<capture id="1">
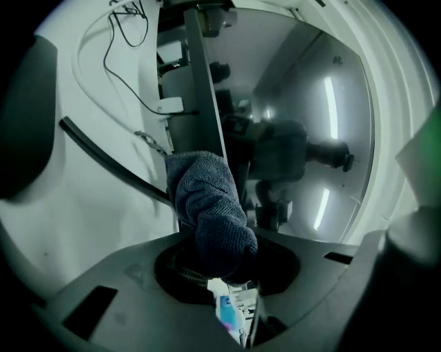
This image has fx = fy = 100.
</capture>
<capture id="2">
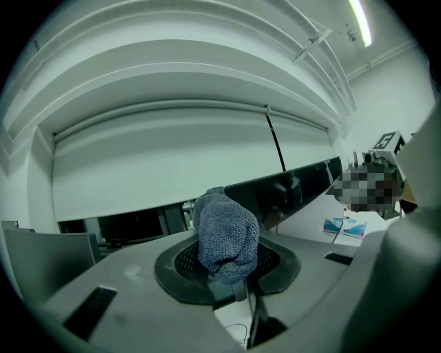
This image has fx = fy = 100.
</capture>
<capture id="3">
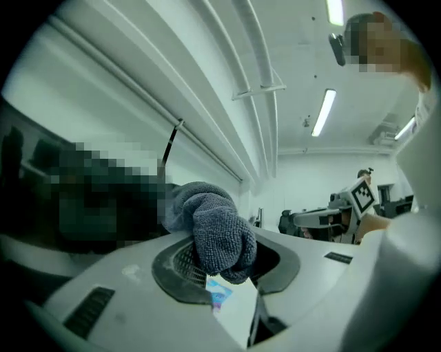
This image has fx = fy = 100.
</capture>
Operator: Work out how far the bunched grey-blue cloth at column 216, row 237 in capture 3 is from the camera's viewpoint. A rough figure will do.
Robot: It's roughly 3 inches from the lens.
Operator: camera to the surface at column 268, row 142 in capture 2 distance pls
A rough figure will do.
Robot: 29 inches, roughly.
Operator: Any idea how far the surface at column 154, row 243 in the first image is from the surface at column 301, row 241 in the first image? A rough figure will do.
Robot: Looks like 5 inches.
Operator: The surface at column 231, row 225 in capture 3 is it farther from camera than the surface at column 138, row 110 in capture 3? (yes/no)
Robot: No
